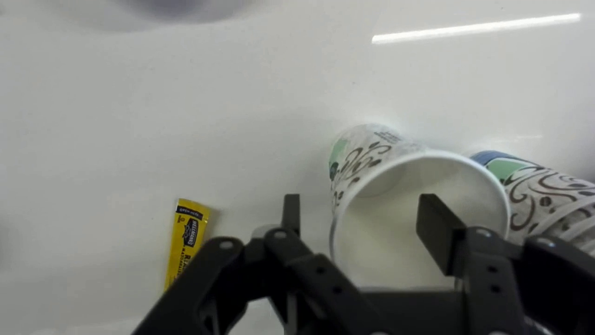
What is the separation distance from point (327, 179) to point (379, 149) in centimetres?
9.8

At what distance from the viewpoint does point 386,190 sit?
274 mm

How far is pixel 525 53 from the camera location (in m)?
0.24

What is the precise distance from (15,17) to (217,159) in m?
0.15

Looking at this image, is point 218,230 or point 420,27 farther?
point 218,230

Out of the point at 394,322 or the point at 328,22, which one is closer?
the point at 394,322

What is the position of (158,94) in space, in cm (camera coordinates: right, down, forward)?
(-9.9, -5.3, 24.0)

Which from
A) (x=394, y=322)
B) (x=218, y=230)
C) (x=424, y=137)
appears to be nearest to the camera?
(x=394, y=322)

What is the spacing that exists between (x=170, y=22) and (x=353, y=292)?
211mm

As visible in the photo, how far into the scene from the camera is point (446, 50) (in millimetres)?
238

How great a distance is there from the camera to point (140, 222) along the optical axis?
0.28 m

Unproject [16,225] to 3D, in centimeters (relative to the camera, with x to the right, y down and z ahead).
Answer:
(-22.8, 4.4, 27.4)

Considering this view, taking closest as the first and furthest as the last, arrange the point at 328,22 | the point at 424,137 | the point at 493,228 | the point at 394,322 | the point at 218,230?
the point at 394,322 → the point at 493,228 → the point at 328,22 → the point at 424,137 → the point at 218,230

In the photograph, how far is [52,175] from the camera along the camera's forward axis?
259 mm

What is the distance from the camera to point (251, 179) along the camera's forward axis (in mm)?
269

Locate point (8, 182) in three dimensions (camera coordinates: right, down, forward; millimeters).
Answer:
(-221, 9, 259)

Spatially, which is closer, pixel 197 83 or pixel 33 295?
pixel 197 83

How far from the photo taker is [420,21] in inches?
9.05

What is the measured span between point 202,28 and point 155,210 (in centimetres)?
14.5

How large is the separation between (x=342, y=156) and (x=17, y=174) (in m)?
0.24

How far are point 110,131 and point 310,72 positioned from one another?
151 mm

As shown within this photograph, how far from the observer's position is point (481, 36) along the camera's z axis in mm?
235

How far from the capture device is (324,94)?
0.806 ft
